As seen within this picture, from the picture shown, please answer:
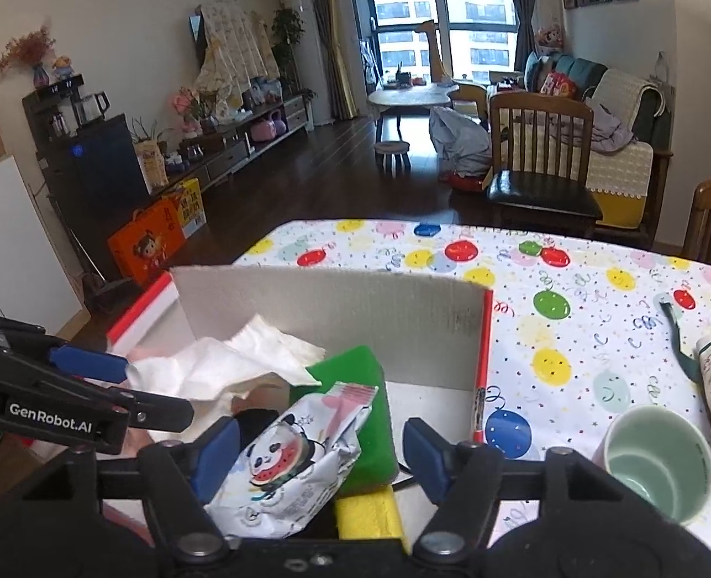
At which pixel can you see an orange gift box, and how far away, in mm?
(147,243), 2044 mm

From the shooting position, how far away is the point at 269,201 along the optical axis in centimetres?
268.2

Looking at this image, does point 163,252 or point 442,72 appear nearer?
point 163,252

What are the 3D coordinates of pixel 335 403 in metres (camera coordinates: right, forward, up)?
(-0.011, 0.223, -0.063)

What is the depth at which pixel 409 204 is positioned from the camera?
243.0 cm

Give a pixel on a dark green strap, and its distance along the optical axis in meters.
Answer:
(672, 316), 0.374 meters

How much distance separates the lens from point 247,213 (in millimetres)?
2584

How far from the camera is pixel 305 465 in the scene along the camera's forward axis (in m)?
0.202

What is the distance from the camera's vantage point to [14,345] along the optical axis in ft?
0.563

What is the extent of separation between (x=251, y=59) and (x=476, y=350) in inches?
149.77

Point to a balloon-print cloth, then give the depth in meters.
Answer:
(580, 306), 0.407 meters

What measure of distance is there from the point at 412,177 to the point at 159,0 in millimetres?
2337

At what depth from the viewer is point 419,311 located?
0.303m

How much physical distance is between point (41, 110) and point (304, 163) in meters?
2.132

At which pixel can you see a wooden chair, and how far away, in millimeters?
(541, 174), 1574 millimeters

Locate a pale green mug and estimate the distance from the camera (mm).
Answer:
(653, 464), 208 mm

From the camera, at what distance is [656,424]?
0.205 metres

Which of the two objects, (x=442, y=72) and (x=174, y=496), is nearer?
(x=174, y=496)

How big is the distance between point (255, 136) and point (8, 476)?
3.136m

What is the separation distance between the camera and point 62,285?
1632 mm

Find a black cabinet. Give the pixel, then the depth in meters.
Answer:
(87, 168), 1.692 meters

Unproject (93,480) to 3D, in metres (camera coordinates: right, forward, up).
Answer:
(-0.052, 0.063, -0.037)

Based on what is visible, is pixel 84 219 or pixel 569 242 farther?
pixel 84 219
